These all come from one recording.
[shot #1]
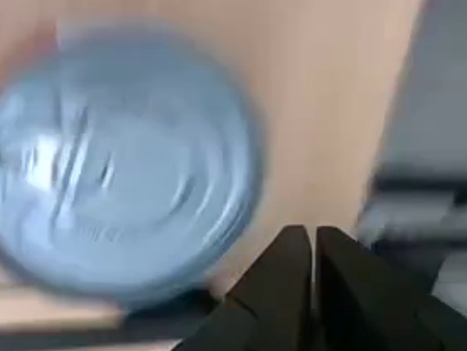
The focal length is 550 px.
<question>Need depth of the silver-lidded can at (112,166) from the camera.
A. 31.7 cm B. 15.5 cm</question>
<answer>B.</answer>
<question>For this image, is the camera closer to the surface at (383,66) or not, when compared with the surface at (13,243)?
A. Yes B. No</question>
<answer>B.</answer>
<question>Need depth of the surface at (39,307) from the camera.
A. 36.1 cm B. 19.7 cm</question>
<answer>B.</answer>
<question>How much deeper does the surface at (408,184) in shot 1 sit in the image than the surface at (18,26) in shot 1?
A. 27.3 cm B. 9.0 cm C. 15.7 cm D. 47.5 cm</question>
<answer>A.</answer>
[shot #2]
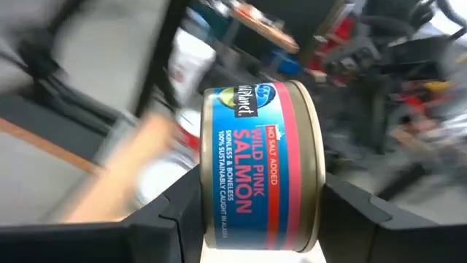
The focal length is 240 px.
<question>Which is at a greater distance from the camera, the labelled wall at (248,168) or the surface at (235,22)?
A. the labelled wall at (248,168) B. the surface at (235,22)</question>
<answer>B.</answer>
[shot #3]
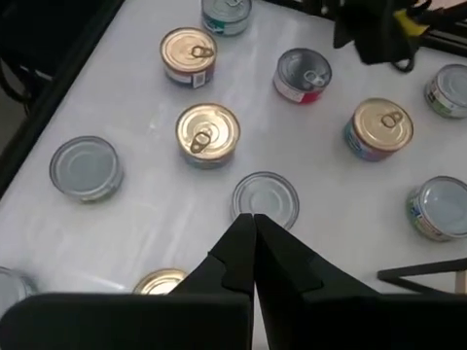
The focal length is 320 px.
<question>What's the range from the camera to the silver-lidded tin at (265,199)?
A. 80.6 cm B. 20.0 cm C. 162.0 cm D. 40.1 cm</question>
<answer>D.</answer>
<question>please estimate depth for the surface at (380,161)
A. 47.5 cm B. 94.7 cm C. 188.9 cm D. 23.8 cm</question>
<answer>A.</answer>
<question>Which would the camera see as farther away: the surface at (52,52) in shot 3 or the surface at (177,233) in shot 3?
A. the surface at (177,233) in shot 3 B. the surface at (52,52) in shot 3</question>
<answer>B.</answer>
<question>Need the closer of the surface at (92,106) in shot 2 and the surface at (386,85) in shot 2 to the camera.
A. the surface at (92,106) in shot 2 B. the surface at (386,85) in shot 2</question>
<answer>B.</answer>
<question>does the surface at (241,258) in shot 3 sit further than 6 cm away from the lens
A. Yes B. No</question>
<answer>A.</answer>
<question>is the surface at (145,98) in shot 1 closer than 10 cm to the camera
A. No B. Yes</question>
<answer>A.</answer>
